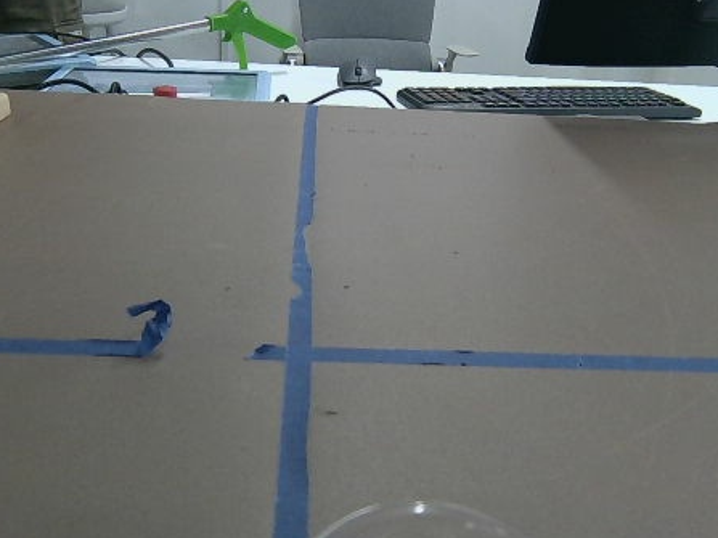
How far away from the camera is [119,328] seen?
0.307 m

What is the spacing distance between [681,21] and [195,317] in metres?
0.642

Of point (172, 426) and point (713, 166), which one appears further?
point (713, 166)

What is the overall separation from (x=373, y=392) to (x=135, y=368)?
0.297ft

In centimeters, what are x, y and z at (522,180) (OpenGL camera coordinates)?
(11.2, 6.1, -50.9)

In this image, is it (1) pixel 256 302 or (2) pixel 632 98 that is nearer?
(1) pixel 256 302

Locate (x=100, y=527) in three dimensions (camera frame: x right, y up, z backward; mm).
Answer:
(-74, -73, -213)

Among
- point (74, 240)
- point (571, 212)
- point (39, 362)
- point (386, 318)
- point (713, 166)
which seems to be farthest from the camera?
point (713, 166)

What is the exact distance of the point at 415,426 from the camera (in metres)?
0.264

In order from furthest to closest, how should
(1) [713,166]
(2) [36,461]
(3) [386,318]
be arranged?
(1) [713,166], (3) [386,318], (2) [36,461]

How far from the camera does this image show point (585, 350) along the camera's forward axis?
12.50 inches

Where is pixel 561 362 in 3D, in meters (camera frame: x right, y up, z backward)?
(0.083, -0.038, -0.308)

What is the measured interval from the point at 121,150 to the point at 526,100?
728 millimetres

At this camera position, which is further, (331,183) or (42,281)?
(331,183)

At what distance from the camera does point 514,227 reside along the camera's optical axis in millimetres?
434

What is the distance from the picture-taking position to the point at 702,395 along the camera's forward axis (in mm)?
293

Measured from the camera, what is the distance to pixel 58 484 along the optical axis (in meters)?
0.226

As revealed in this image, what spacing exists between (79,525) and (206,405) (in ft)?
0.208

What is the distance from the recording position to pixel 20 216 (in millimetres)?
400

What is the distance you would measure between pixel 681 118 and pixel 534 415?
100.2 cm

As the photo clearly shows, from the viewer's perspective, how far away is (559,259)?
0.397 meters

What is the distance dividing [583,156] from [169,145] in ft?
1.019

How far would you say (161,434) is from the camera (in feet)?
0.823
